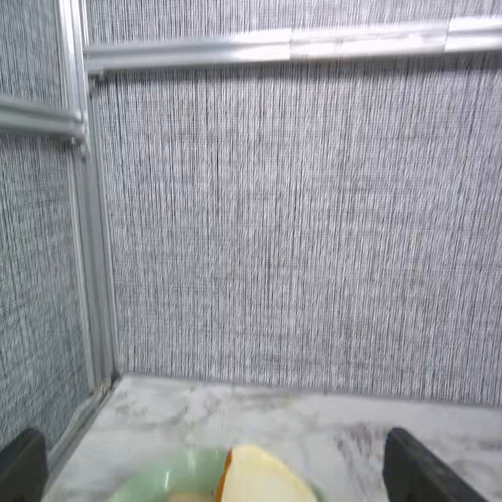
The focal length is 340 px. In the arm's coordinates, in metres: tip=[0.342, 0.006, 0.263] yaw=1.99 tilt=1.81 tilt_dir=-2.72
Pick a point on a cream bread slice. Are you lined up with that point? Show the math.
Cream bread slice: at (263, 499)
Where the gripper would land if lowered straight down: below the picture
Error right in the picture ≈ 0.045 m
Error up in the picture ≈ 0.134 m
Picture right, in the arm's axes = (cos(yaw), sin(yaw)) = (cos(1.99), sin(1.99)) = (-0.407, 0.913)
Picture up, in the arm's axes = (-sin(yaw), cos(yaw)) = (-0.913, -0.407)
Move = error right × picture right + error up × picture up = 0.045 × (-0.407, 0.913) + 0.134 × (-0.913, -0.407) = (-0.141, -0.013) m
Target = tip + move = (0.342, 0.006) + (-0.141, -0.013) = (0.201, -0.007) m
Length of the move = √((-0.141)² + (-0.013)²) = 0.142 m
Lined up (within 0.02 m)? 0.142 ≥ 0.02, so no
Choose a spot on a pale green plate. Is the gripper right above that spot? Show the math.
Pale green plate: at (157, 478)
Where the gripper would land if lowered straight down: below the picture
Error right in the picture ≈ -0.046 m
Error up in the picture ≈ 0.189 m
Picture right, in the arm's axes = (cos(yaw), sin(yaw)) = (cos(1.99), sin(1.99)) = (-0.407, 0.913)
Picture up, in the arm's axes = (-sin(yaw), cos(yaw)) = (-0.913, -0.407)
Move = error right × picture right + error up × picture up = -0.046 × (-0.407, 0.913) + 0.189 × (-0.913, -0.407) = (-0.154, -0.119) m
Target = tip + move = (0.342, 0.006) + (-0.154, -0.119) = (0.188, -0.113) m
Length of the move = √((-0.154)² + (-0.119)²) = 0.195 m
Lined up (within 0.02 m)? 0.195 ≥ 0.02, so no
